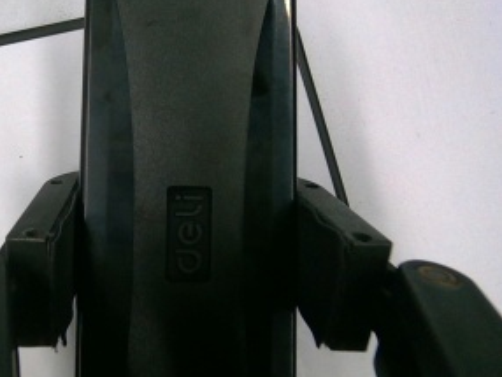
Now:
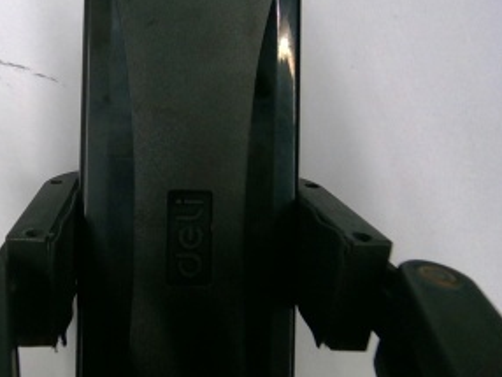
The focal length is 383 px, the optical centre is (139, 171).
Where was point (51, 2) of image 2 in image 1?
hidden
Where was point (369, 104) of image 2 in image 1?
[496, 148]
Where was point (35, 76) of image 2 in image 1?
hidden
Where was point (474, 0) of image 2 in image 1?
out of view
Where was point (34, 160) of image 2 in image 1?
hidden
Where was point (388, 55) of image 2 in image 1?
out of view
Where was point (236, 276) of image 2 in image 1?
moved
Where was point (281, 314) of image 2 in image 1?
on the gripper
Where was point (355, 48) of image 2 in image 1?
[487, 97]
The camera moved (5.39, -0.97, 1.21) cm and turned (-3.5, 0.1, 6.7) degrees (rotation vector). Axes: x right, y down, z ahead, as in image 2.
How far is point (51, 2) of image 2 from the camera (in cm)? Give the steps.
In image 1: hidden, so can't triangulate
Depth ≈ 11.0 cm
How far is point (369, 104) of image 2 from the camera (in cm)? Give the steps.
In image 1: (496, 148)
Lens distortion: small
With the camera's turn undone = (496, 148) rotated by (3.5, -0.1, -6.7) degrees = (491, 83)
Parallax in x = 491 - 369 = 122 px
Pixels from centre = 491 - 139 = 352 px
Depth = (focal length × move right - pixels from centre × move ahead) / parallax = (383 × 5.39 - 352 × 1.21) / 122 = (2064.37 - 425.92) / 122 = 1638.45 / 122 = 13.4 cm
